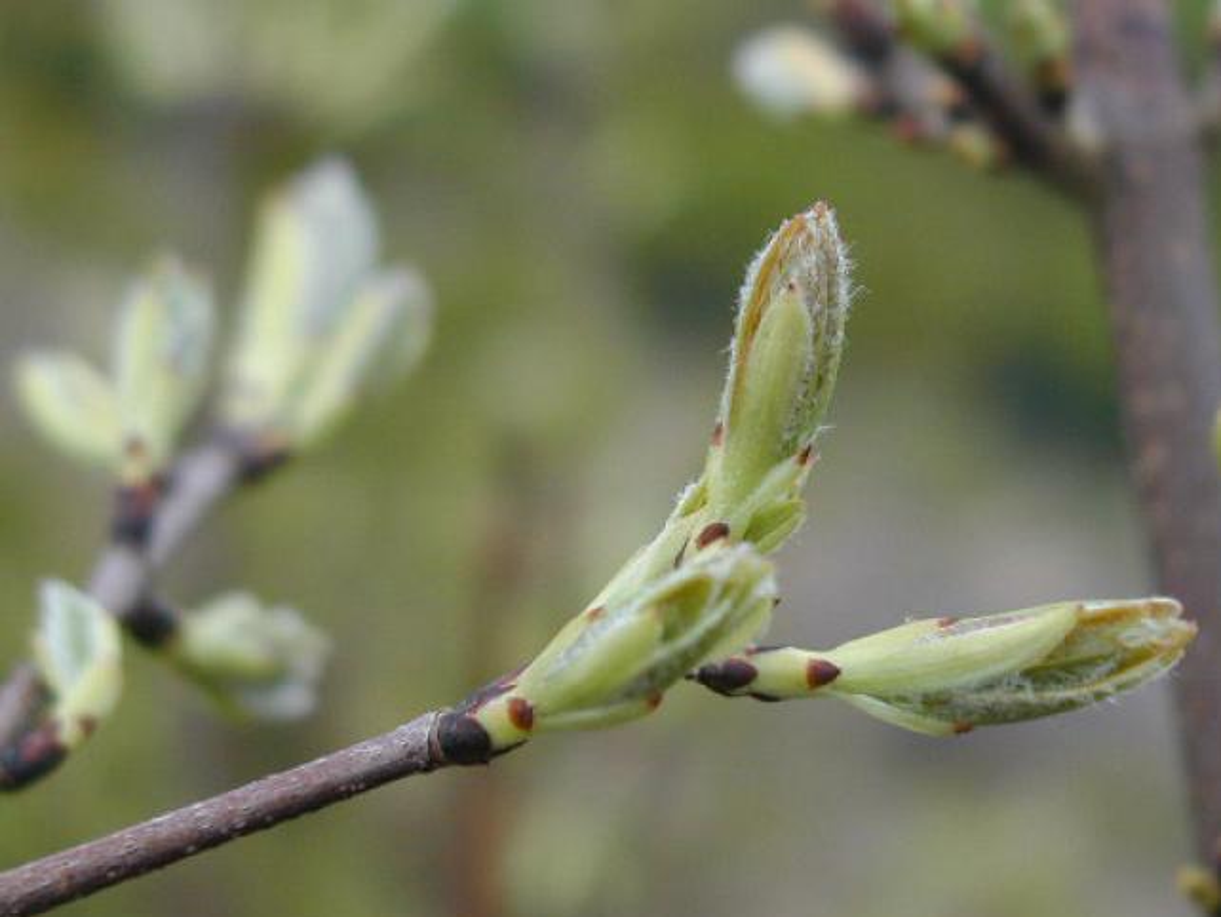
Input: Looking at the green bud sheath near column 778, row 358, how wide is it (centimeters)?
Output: 0.5 centimeters
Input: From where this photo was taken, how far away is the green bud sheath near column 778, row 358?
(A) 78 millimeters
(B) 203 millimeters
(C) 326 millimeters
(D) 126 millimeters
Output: D
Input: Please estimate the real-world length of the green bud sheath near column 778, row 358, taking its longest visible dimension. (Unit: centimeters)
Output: 1.5 centimeters
